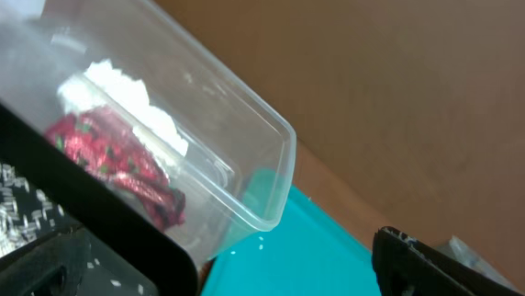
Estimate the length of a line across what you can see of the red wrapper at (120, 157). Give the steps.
Physical size ~ 12.1 cm
Endpoints: (68, 116), (184, 208)
Apparent size = sqrt((184 - 68)**2 + (208 - 116)**2) = 148 px
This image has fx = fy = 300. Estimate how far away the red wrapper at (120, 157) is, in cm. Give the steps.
Distance = focal length * physical size / apparent size = 300 * 12.1 / 148 = 24.5 cm
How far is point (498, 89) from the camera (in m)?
0.492
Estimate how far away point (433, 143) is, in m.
0.558
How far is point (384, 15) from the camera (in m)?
0.502
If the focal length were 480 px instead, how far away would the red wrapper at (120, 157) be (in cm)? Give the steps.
Distance = focal length * physical size / apparent size = 480 * 12.1 / 148 = 39.2 cm
